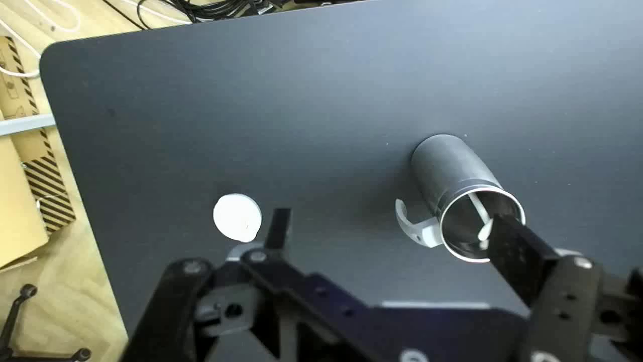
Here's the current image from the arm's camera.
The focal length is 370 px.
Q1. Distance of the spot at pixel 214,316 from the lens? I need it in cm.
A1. 11.1cm from the camera.

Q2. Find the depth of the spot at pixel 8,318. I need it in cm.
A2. I'd say 189.0cm.

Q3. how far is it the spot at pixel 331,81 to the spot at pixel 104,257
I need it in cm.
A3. Around 56.7cm, point to point.

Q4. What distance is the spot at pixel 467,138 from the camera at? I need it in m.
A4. The depth is 0.580m.

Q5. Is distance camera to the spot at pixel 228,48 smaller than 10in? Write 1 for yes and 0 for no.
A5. 0

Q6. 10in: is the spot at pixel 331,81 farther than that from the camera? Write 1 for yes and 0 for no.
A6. 1

